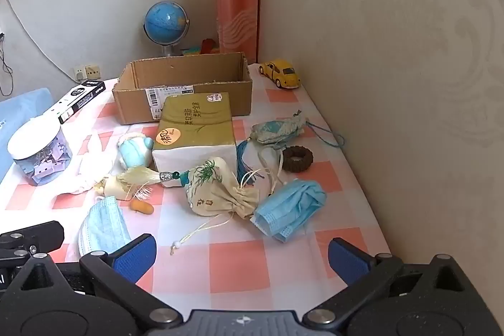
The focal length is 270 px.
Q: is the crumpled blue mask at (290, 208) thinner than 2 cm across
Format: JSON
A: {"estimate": false}
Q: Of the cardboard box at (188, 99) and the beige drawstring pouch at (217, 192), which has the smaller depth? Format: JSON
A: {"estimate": "beige drawstring pouch"}
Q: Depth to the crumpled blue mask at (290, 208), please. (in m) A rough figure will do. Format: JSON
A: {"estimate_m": 0.26}
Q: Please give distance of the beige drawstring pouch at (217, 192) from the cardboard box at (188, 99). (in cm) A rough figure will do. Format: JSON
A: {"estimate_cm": 16}
